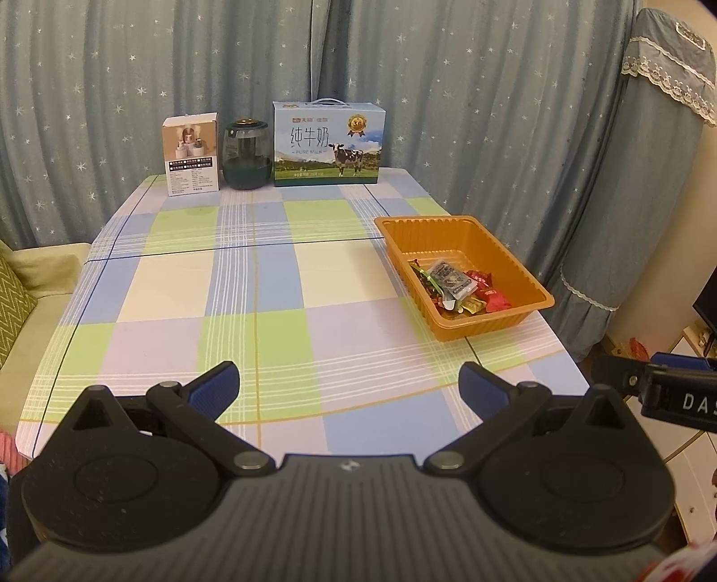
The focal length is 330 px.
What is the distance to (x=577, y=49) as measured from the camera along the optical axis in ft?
2.564

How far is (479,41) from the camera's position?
0.822 meters

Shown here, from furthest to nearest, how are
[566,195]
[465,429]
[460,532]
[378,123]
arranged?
[566,195] → [378,123] → [465,429] → [460,532]

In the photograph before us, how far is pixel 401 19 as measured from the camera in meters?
0.749

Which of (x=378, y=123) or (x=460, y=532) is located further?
(x=378, y=123)

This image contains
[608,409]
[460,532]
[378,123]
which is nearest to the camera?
[460,532]

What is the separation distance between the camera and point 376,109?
764 mm

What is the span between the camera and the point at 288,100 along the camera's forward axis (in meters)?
0.803

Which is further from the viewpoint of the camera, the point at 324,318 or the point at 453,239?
the point at 453,239

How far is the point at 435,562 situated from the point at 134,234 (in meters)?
0.735

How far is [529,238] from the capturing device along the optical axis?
1.295 m

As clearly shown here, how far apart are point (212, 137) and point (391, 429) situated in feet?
2.328

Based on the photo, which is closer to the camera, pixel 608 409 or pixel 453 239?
pixel 608 409

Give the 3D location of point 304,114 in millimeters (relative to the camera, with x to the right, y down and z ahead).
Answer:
(-104, -397, 711)

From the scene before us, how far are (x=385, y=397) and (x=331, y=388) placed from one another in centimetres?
6.5

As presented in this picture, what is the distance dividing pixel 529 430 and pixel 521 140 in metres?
1.348

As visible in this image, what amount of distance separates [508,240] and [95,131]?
163.6 cm

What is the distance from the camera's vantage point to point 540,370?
1.360 ft

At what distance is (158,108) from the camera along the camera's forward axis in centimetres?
76.5

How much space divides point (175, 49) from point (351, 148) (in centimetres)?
59.9

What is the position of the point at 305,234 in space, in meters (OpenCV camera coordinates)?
(-0.085, -0.094, 0.638)

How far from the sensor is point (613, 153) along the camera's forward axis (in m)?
0.959

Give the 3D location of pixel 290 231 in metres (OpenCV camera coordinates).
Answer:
(-0.116, -0.102, 0.645)
